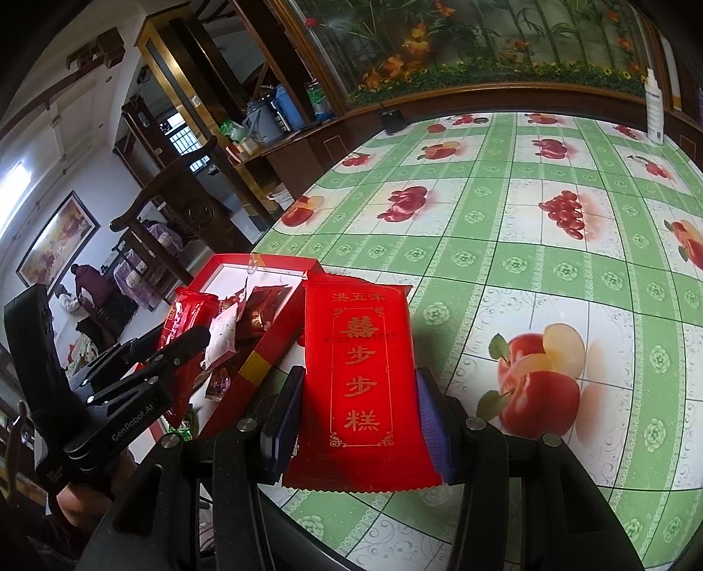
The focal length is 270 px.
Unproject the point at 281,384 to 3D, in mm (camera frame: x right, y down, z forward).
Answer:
(-71, 77, 236)

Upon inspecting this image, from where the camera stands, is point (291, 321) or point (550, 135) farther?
point (550, 135)

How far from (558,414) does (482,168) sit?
342 millimetres

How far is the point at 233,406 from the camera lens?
208 mm

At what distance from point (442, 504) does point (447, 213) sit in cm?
29.2

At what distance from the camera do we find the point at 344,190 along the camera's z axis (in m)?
0.46

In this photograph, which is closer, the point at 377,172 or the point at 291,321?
the point at 291,321

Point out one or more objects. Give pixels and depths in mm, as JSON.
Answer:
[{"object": "box", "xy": [268, 351], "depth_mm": 234}]

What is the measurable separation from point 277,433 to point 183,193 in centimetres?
83.4

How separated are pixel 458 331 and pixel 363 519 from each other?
0.506ft

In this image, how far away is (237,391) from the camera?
0.21m

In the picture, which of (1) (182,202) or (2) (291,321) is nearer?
(2) (291,321)

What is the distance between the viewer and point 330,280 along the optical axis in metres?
0.15

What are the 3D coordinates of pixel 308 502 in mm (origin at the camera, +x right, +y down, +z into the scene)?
(-36, 143, 152)

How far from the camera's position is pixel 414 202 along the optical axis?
1.117 feet

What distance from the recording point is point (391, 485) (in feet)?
0.28

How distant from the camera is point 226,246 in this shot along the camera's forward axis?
0.75 m

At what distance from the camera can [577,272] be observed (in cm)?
17.7
